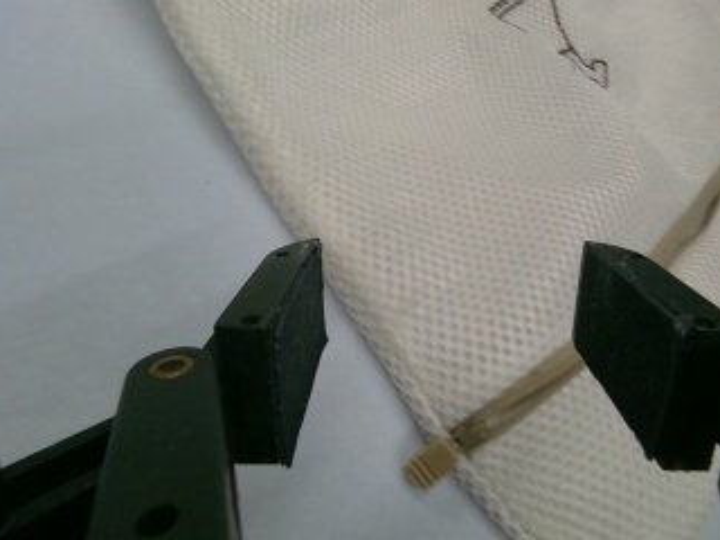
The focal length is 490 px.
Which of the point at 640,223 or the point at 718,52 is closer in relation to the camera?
the point at 640,223

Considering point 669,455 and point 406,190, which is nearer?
point 669,455

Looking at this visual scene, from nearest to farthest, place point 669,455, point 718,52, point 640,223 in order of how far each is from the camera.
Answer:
point 669,455
point 640,223
point 718,52

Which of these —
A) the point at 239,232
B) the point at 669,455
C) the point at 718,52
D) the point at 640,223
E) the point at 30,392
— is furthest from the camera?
the point at 718,52

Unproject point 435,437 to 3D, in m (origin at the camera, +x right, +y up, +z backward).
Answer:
(0.026, -0.058, -0.167)

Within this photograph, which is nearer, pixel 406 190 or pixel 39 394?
pixel 39 394

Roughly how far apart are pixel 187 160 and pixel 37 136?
0.152 feet

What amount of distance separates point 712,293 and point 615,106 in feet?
0.375

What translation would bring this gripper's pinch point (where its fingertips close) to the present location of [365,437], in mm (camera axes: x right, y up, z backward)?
(-18, -53, -51)

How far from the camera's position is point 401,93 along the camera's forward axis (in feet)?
0.728

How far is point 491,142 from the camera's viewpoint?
0.226 metres

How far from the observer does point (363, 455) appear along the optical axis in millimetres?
158

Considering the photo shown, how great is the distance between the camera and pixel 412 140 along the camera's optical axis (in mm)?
212

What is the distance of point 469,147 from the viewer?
22.0 cm

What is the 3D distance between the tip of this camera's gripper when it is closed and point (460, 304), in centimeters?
8.2

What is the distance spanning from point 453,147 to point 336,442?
13.5 cm

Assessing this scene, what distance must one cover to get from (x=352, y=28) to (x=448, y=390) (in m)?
0.170

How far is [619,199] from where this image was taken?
0.238 metres

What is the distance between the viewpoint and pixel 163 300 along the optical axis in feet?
0.526

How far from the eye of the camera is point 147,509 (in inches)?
1.97

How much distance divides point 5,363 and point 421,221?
0.143m

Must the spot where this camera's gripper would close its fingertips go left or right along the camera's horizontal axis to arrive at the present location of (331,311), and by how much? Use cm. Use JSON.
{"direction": "left", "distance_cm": 2.9}

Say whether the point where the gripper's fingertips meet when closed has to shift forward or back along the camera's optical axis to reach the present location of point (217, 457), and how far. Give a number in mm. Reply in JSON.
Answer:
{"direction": "back", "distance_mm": 55}

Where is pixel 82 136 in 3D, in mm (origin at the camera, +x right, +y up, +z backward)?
(-94, 46, -174)

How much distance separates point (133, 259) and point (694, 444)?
6.17 inches

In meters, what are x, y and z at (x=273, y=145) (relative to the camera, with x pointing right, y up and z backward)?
(-0.033, 0.048, -0.193)

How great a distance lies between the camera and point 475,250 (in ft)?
0.660
